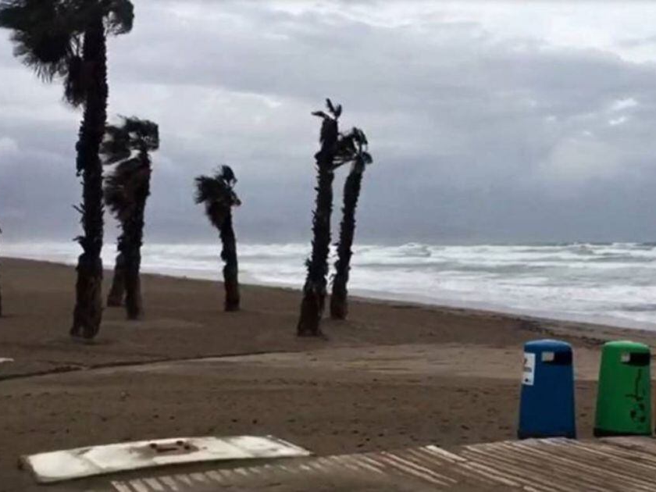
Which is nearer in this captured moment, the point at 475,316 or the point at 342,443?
the point at 342,443

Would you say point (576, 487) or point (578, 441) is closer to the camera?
point (576, 487)

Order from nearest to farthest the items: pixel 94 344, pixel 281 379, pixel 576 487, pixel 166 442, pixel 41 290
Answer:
pixel 576 487
pixel 166 442
pixel 281 379
pixel 94 344
pixel 41 290

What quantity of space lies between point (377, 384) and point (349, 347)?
21.8 ft

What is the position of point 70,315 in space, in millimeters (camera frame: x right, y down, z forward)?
(-5476, 1472, 22788)

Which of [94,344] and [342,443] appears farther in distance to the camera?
[94,344]

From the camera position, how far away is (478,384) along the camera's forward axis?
12230 millimetres

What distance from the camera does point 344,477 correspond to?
6.69 metres

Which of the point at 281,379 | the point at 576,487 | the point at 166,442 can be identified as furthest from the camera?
the point at 281,379

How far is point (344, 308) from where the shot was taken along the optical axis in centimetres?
2328

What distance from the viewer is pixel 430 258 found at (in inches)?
2908

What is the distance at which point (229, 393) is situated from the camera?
11110 mm

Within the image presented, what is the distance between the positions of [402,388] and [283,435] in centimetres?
342

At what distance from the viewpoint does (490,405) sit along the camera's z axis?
10375 millimetres

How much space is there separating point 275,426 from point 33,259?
54.1m

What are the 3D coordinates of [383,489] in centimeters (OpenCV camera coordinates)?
(33, 146, 636)

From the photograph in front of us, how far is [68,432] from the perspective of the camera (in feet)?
28.4

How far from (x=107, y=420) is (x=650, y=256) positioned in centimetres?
6056

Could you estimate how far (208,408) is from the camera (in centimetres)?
985

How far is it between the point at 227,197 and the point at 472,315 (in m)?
7.50

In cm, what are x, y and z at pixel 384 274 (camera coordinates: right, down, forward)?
(288, 145, 5390)

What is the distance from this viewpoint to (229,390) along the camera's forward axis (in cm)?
1140

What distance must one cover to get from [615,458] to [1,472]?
163 inches
